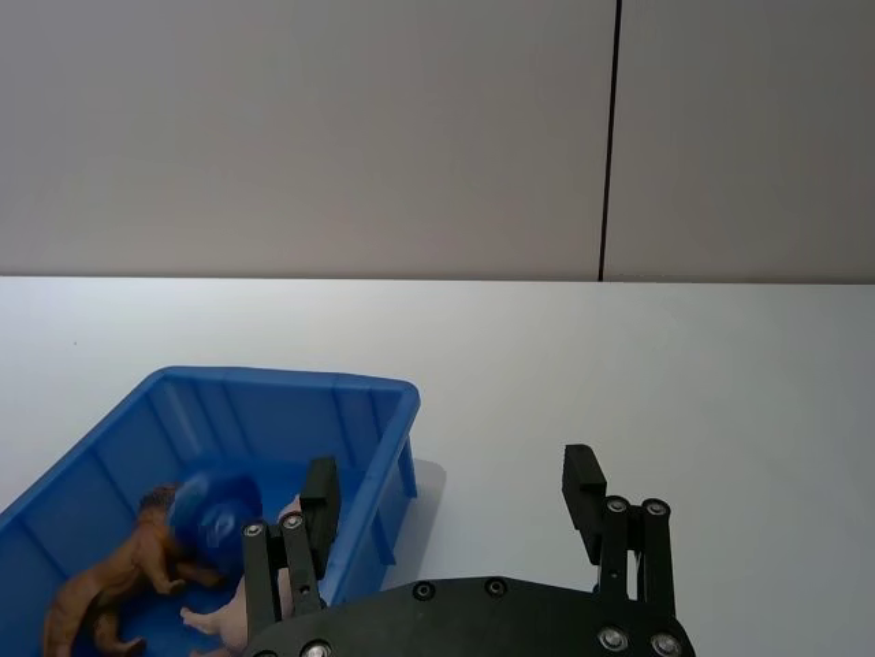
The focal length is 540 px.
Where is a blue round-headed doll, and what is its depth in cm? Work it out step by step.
Pixel: (204, 513)
Endpoints: (196, 558), (233, 470)
Size in the image = sqrt((233 - 196)^2 + (558 - 470)^2) = 95 px
Actual size: about 4.8 cm
Depth = focal length * actual size / size in the image = 540 * 4.8 / 95 = 27.3 cm
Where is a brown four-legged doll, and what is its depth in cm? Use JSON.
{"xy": [115, 583], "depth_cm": 26.6}
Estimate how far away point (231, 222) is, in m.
0.580
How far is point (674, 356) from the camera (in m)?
0.418
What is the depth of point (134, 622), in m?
0.272
